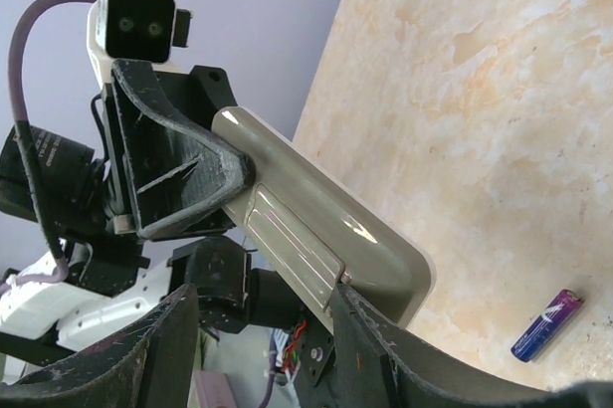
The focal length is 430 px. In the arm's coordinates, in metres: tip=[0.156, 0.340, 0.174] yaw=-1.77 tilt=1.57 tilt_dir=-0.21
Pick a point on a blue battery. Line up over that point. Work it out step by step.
Blue battery: at (553, 317)
Spot straight below the gripper: (587, 366)
Offset right in the picture ≈ 0.002 m
Offset up in the picture ≈ 0.023 m
Picture right, in the arm's axes = (cos(yaw), sin(yaw)) = (cos(-1.77), sin(-1.77)) = (-0.198, -0.980)
Picture up, in the arm's axes = (-sin(yaw), cos(yaw)) = (0.980, -0.198)
Move = offset right × picture right + offset up × picture up = 0.002 × (-0.198, -0.980) + 0.023 × (0.980, -0.198) = (0.022, -0.007) m
New position = tip + move = (0.156, 0.340) + (0.022, -0.007) = (0.178, 0.333) m
Length of the move = √(0.022² + (-0.007)²) = 0.023 m
Lined up before moving (within 0.02 m)? 0.023 ≥ 0.02, so no
